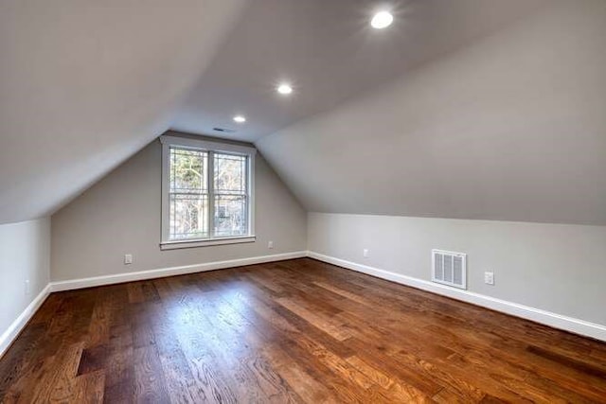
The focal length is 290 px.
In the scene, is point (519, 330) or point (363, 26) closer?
point (363, 26)

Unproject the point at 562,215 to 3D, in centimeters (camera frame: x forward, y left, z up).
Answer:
(260, -235, -12)

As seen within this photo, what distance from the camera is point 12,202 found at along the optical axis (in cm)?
190

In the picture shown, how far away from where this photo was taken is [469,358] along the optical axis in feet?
7.06

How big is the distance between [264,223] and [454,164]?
3438mm

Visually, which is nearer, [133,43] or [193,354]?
[133,43]

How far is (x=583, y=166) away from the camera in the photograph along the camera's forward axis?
2154mm

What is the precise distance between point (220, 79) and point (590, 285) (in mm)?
3710

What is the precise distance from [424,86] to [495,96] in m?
0.51

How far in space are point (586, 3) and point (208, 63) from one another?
7.46 ft

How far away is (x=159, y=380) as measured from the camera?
187 centimetres

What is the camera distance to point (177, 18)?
1155mm

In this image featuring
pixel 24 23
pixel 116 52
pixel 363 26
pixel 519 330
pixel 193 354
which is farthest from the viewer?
pixel 519 330

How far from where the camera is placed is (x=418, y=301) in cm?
336

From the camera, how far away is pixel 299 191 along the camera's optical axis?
534 centimetres

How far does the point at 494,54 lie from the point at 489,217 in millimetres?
1864

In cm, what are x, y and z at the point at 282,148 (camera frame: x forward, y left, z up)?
(451, 32, 85)

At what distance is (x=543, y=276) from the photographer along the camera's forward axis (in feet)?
9.16

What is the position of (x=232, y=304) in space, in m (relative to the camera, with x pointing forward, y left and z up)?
(3.26, 0.80, -1.16)

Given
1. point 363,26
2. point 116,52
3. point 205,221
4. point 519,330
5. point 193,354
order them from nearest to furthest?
point 116,52 < point 363,26 < point 193,354 < point 519,330 < point 205,221

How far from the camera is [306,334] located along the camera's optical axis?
252 centimetres

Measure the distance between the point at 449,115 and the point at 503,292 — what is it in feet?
6.60
